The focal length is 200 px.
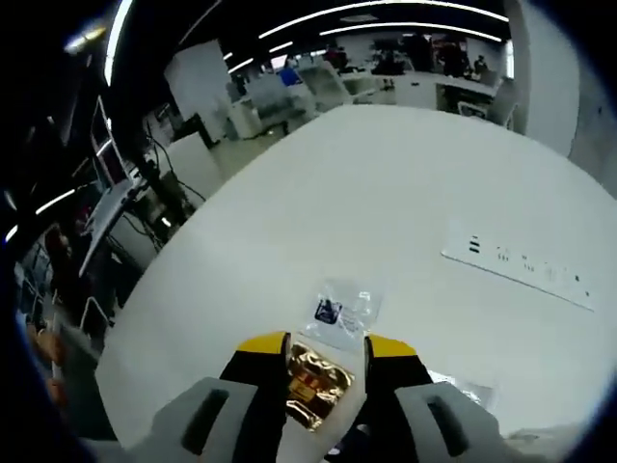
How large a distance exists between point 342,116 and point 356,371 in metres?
0.66

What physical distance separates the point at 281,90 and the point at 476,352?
2.61 m

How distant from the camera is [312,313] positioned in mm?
189

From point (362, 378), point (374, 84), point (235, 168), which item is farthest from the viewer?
point (235, 168)

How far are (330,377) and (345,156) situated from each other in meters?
0.36

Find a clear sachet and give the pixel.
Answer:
(343, 310)

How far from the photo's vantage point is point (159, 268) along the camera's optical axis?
0.29 metres

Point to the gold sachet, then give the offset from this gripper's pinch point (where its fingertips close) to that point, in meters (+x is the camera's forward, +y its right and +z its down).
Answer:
(316, 382), offset (0.015, -0.016, 0.063)

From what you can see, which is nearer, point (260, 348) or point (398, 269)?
point (260, 348)

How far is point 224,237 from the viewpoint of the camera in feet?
0.96

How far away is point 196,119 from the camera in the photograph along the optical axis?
2760 millimetres

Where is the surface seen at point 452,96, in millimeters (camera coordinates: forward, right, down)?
(1316, 1291, -1428)

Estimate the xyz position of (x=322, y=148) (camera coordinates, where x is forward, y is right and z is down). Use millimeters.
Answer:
(419, 2, -207)

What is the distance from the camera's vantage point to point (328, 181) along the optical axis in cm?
32.3

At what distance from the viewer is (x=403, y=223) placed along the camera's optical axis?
23.4 centimetres

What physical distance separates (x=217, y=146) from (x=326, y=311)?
416.4cm

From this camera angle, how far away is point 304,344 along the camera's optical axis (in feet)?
0.56

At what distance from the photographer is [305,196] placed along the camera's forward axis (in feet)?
1.02

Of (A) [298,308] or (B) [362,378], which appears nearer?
(B) [362,378]
